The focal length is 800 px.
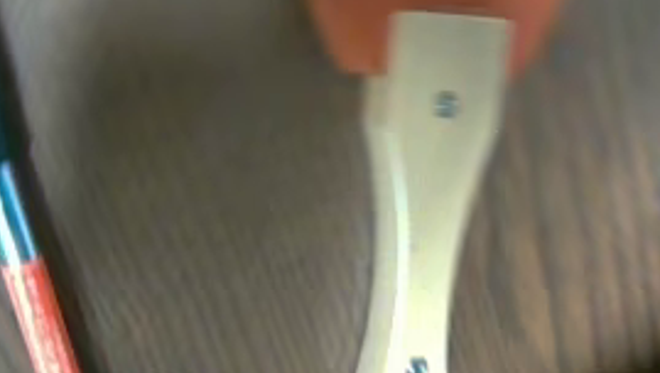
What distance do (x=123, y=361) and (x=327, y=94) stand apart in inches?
3.51

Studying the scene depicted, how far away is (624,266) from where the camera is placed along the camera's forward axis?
27.6cm

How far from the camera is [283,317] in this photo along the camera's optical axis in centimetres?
22.8

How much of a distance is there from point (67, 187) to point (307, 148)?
64 mm

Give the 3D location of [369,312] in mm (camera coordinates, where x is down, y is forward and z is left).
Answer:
(36, 236, -11)

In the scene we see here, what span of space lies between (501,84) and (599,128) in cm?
5.6

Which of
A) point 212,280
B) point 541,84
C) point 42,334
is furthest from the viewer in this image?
point 541,84

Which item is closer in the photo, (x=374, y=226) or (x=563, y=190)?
(x=374, y=226)

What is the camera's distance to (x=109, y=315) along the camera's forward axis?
0.681 ft

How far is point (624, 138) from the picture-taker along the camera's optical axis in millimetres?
263

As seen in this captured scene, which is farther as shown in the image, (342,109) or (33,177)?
(342,109)

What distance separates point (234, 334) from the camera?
0.224m

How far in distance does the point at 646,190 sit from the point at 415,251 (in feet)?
0.317

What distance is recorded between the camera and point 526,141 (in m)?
0.247

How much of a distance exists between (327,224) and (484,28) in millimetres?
69

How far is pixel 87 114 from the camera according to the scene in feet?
0.629

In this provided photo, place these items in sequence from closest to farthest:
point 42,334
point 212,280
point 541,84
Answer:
1. point 42,334
2. point 212,280
3. point 541,84

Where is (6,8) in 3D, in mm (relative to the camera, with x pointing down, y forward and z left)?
(-41, 178, 75)

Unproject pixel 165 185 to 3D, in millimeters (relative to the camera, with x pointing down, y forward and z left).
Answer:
(0, 204, 43)

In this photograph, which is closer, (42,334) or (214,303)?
(42,334)

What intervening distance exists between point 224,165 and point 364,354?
0.072 metres

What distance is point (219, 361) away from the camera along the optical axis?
224 mm

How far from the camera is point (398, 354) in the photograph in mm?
230
